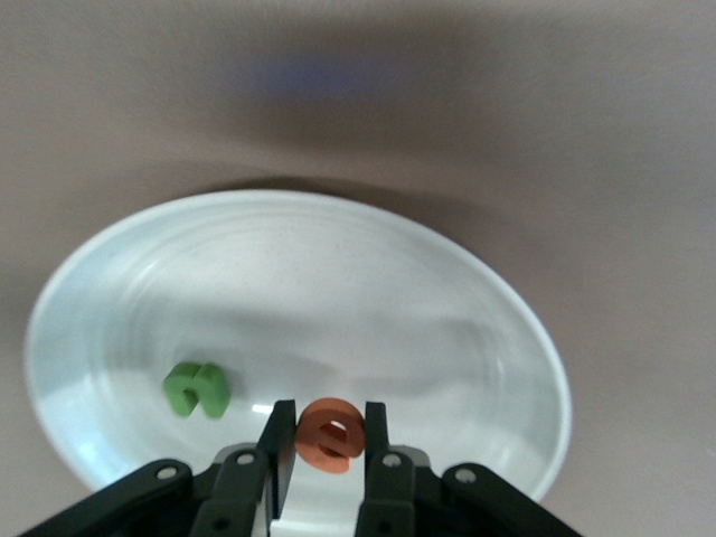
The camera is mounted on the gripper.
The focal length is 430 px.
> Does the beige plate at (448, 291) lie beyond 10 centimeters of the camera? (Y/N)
Y.
